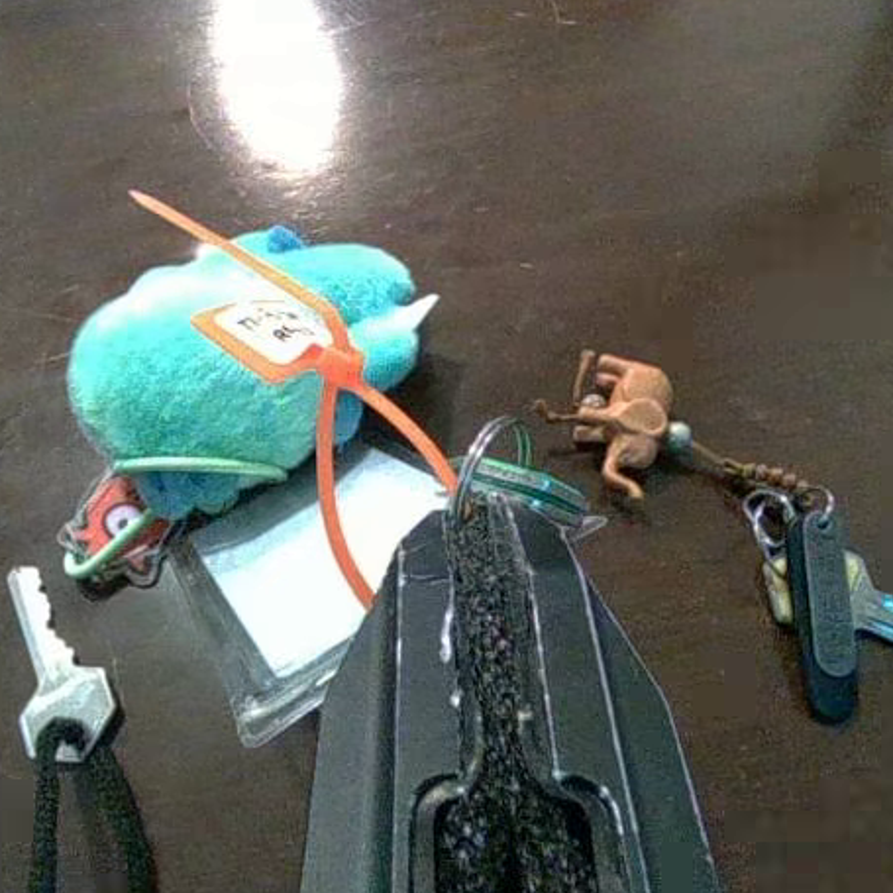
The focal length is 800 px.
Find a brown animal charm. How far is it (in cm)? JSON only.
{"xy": [625, 413], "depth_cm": 20.0}
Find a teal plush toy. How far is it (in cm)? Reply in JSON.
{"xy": [179, 419], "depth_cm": 18.4}
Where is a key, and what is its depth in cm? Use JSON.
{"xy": [71, 689], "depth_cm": 18.5}
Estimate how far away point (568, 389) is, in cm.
22.0
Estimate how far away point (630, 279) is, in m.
0.236
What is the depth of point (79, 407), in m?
0.185
